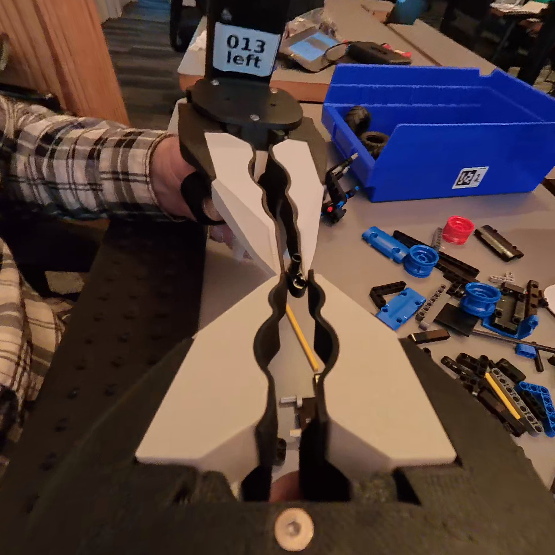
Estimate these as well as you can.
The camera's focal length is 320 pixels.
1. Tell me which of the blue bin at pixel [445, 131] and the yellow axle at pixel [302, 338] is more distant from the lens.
the blue bin
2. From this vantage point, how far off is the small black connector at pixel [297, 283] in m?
around 0.152 m
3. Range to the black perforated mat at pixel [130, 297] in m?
around 0.279 m
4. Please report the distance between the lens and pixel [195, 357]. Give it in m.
around 0.087 m
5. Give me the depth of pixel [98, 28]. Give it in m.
around 0.623 m
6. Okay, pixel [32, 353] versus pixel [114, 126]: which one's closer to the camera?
pixel [32, 353]
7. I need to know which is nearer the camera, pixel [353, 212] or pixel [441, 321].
pixel [441, 321]
